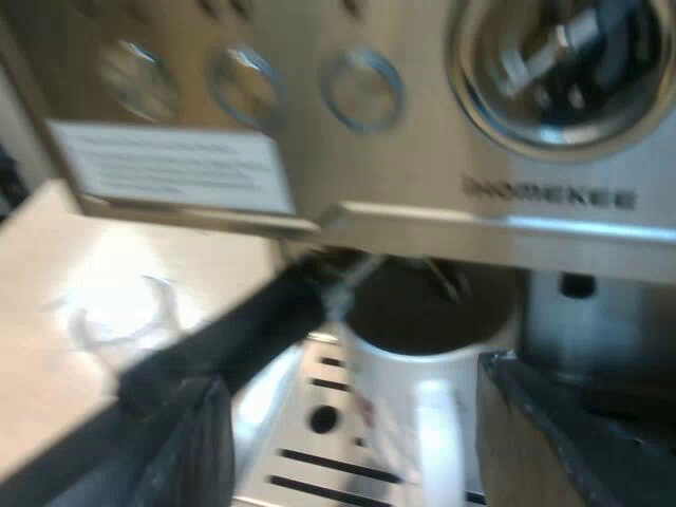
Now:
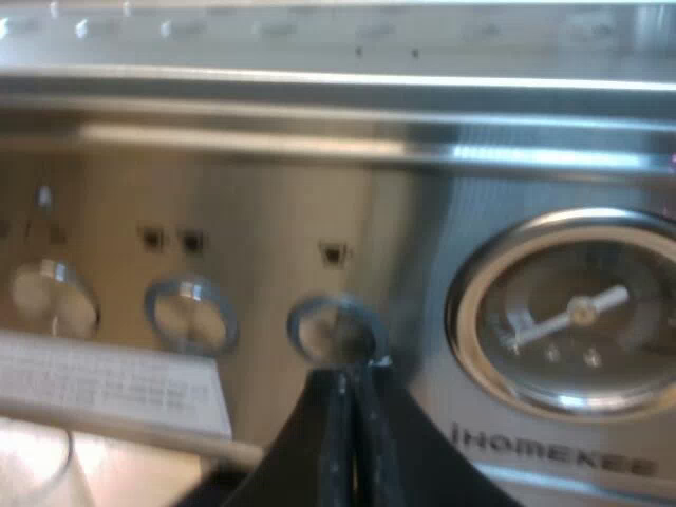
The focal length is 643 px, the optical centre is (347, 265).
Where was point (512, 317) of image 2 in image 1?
[507, 63]
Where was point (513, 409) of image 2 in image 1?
[512, 153]
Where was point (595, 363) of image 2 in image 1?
[579, 103]
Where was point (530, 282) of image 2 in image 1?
[518, 26]
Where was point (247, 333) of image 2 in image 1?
[293, 105]
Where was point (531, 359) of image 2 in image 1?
[524, 103]
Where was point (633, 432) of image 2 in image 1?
[613, 164]
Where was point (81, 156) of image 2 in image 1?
out of view
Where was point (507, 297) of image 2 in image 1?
[500, 43]
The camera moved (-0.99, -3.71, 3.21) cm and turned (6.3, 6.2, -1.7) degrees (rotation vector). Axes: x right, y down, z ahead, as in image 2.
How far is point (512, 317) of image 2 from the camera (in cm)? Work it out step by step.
In image 1: (507, 63)
Lens distortion: small
With the camera's turn undone = (507, 63) rotated by (-6.3, -6.2, 1.7) degrees = (436, 145)
Parallax in y = 145 − 317 = -172 px
Pixels from centre = 145 − 265 = -120 px
Depth = (focal length × move down − pixels from centre × move ahead) ÷ parallax = (643 × (-3.71) − (-120) × 3.21) ÷ (-172) = (-2385.53 − (-385.2)) ÷ (-172) = -2000.33 ÷ (-172) = 11.6 cm
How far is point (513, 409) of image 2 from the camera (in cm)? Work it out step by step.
In image 1: (512, 153)
Lens distortion: small
With the camera's turn undone = (512, 153) rotated by (-6.3, -6.2, 1.7) degrees = (440, 230)
Parallax in y = 230 − 409 = -179 px
Pixels from centre = 230 − 265 = -35 px
Depth = (focal length × move down − pixels from centre × move ahead) ÷ parallax = (643 × (-3.71) − (-35) × 3.21) ÷ (-179) = (-2385.53 − (-112.35)) ÷ (-179) = -2273.18 ÷ (-179) = 12.7 cm
